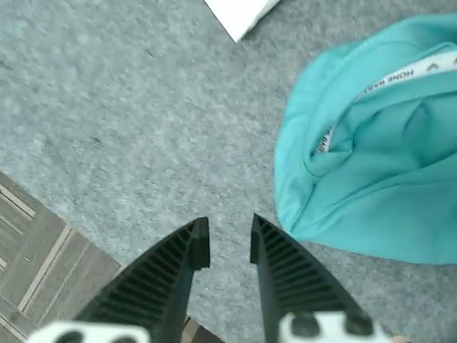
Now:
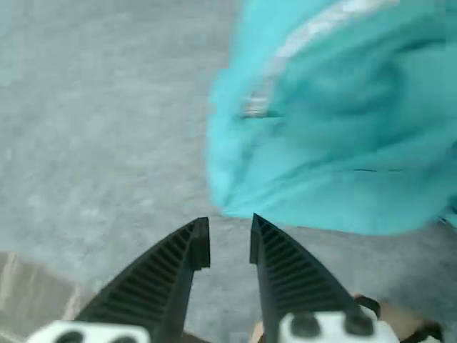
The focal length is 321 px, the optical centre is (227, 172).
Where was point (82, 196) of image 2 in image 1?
[167, 200]
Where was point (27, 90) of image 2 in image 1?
[145, 106]
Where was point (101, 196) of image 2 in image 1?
[183, 203]
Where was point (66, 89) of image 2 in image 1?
[177, 110]
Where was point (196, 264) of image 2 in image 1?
on the gripper
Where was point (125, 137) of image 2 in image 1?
[215, 156]
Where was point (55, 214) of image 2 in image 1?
[141, 211]
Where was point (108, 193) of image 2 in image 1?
[190, 201]
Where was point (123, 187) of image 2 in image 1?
[204, 198]
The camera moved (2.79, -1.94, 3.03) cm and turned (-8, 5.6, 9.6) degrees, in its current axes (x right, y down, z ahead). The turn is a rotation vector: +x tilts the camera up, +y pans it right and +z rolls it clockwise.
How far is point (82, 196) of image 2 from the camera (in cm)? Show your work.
Same point in image 1: (167, 200)
Lens distortion: small
With the camera's turn undone = (167, 200) rotated by (8, -5.6, -9.6) degrees = (136, 168)
Disparity in x = 136 − 82 = 54 px
Pixels from centre = 136 − 227 = -91 px
Depth = (focal length × move right − pixels from centre × move ahead) / disparity = (321 × 2.79 − (-91) × 3.03) / 54 = (895.59 − (-275.73)) / 54 = 1171.32 / 54 = 21.7 cm
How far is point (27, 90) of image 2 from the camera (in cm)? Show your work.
Same point in image 1: (145, 106)
Lens distortion: small
With the camera's turn undone = (145, 106) rotated by (8, -5.6, -9.6) degrees = (92, 73)
Disparity in x = 92 − 27 = 65 px
Pixels from centre = 92 − 227 = -135 px
Depth = (focal length × move right − pixels from centre × move ahead) / disparity = (321 × 2.79 − (-135) × 3.03) / 65 = (895.59 − (-409.05)) / 65 = 1304.64 / 65 = 20.1 cm
